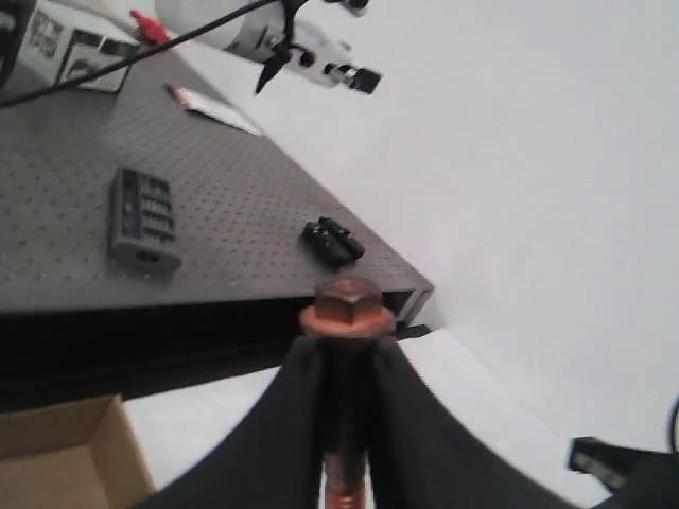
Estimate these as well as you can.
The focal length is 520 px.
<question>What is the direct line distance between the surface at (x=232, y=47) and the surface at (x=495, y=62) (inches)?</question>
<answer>19.6in.</answer>
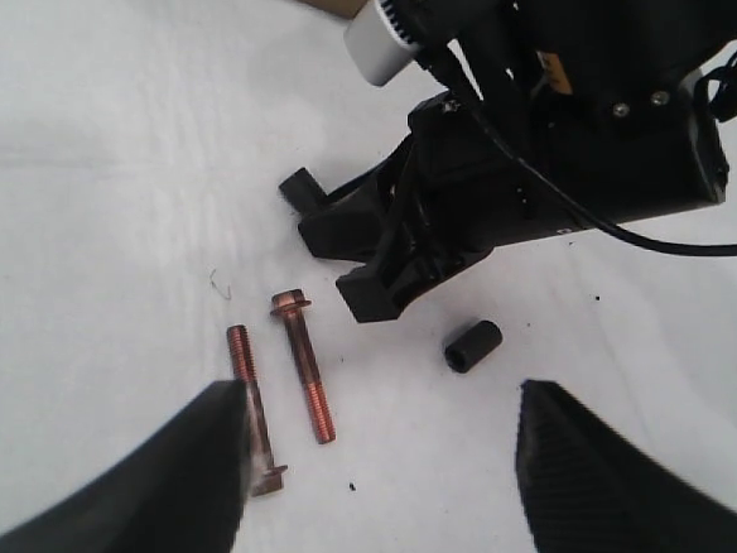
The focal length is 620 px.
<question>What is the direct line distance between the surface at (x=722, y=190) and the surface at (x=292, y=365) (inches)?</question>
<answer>7.8in.</answer>
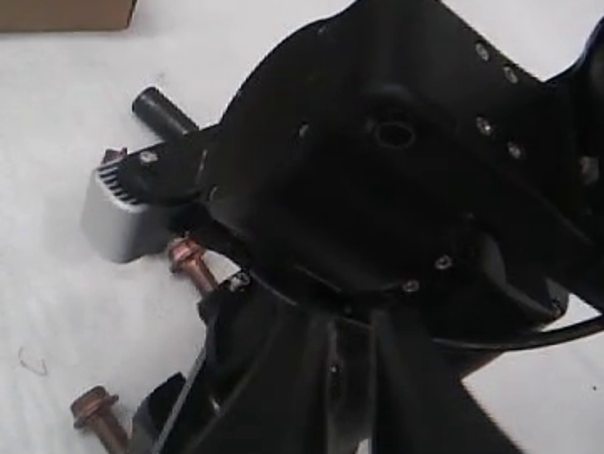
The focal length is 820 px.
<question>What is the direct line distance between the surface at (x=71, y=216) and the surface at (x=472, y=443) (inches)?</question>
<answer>13.7in.</answer>
